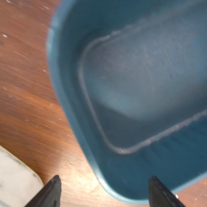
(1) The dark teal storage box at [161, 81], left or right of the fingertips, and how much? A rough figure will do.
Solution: I'd say 8 cm to the right.
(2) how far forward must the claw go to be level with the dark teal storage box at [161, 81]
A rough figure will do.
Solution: I'd say 9 cm.
